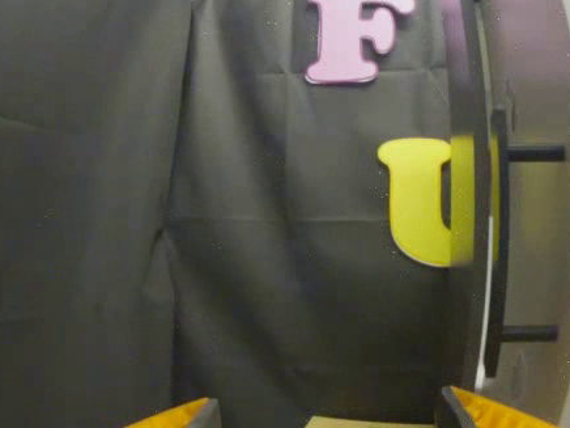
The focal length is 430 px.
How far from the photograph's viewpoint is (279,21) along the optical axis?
1.181 metres

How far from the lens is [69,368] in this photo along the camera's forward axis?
81.8 cm

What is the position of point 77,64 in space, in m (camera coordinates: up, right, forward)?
(0.398, -0.512, 0.867)

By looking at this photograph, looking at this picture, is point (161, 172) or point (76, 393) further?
point (161, 172)

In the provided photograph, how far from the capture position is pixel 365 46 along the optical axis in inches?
44.32

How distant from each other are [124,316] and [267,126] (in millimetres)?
700

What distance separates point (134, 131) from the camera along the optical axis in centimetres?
106.1

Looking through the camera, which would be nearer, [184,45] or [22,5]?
[22,5]

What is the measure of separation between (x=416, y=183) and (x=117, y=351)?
0.900 metres

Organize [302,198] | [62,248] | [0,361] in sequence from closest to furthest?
[0,361]
[62,248]
[302,198]

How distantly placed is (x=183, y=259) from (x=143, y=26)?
0.784 m

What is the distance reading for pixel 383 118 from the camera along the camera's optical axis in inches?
42.06

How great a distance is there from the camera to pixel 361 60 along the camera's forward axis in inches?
43.78

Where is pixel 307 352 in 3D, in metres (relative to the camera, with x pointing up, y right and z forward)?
(-0.424, 0.056, 1.068)

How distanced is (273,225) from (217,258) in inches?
7.53

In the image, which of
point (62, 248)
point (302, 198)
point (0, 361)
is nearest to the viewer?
point (0, 361)

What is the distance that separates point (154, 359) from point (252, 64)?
1014 mm

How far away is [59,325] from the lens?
0.813m

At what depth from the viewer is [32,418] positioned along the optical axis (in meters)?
0.690

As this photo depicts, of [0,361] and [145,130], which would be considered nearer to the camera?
[0,361]

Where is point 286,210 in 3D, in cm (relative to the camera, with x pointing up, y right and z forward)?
(1.1, 0.5, 110.7)

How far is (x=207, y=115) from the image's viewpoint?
47.09 inches

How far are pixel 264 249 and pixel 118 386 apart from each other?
1.901ft
